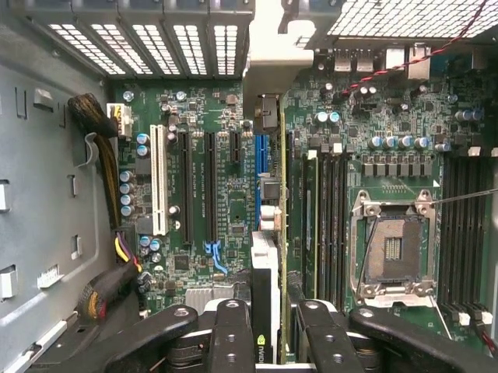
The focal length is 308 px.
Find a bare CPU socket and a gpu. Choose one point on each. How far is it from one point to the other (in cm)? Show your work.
Bare CPU socket: at (393, 249), depth ≈ 26.5 cm
Gpu: at (266, 265), depth ≈ 12.5 cm
Offset in the image plane ≈ 12.0 cm
Depth offset = 26.5 − 12.5 = 14.0 cm
Straight-line distance = √(offset in the image plane² + depth offset²) = √(12.0² + 14.0²) = 18.4 cm
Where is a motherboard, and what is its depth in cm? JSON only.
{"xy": [203, 202], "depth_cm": 25.3}
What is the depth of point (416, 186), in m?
0.262
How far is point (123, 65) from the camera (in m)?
0.209
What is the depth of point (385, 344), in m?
0.092
